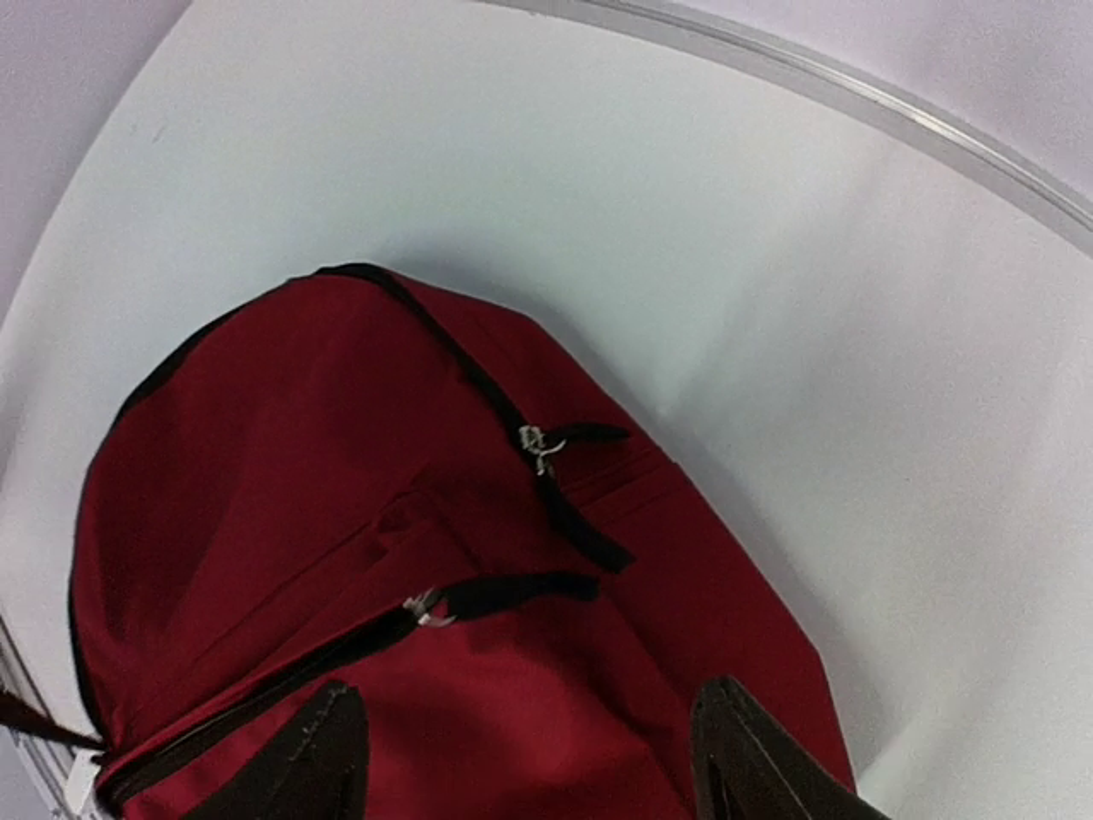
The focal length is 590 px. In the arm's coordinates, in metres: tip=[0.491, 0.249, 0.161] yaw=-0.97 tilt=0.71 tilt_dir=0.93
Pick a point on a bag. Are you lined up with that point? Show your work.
Bag: pixel (342, 462)
Spot straight below the gripper: (611, 631)
Error right in the picture: about -0.096 m
Error up in the picture: about 0.053 m
Picture right, in the arm's axes = (cos(yaw), sin(yaw)) = (cos(-0.97), sin(-0.97)) = (0.565, -0.825)
Picture up, in the arm's axes = (-sin(yaw), cos(yaw)) = (0.825, 0.565)
Move = error right * picture right + error up * picture up = -0.096 * (0.565, -0.825) + 0.053 * (0.825, 0.565) = (-0.011, 0.109) m
New position = tip + move = (0.491, 0.249) + (-0.011, 0.109) = (0.480, 0.358) m
Length of the move = sqrt((-0.011)^2 + 0.109^2) = 0.110 m
Lined up (within 0.02 m)? 0.110 >= 0.02, so no
